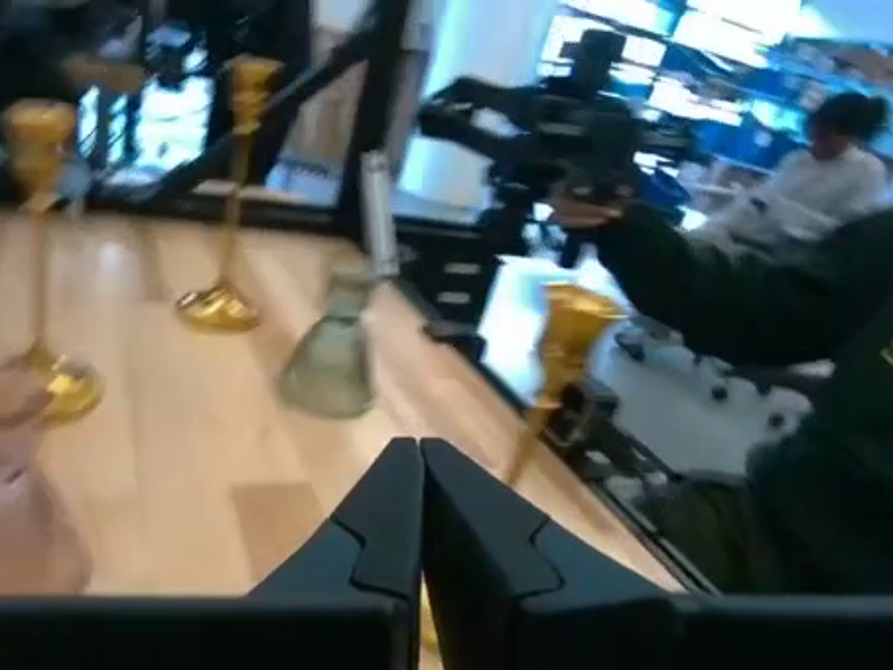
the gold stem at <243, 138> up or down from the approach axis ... up
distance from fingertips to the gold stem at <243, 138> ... 43.3 cm
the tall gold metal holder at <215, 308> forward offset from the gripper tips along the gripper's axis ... 41.7 cm
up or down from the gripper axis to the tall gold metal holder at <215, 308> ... down
